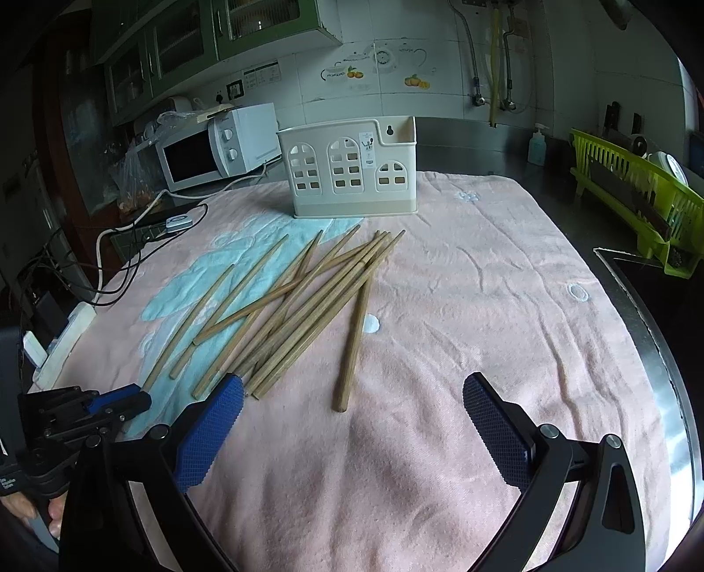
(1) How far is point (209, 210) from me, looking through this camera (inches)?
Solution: Roughly 21.3 inches.
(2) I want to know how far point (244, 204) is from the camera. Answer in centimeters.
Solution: Roughly 51.9 centimeters.
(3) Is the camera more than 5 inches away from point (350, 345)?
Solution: Yep.
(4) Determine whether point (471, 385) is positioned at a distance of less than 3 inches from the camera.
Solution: Nope.
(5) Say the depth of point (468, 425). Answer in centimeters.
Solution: Roughly 14.8 centimeters.
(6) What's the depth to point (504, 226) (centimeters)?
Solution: Roughly 32.9 centimeters.
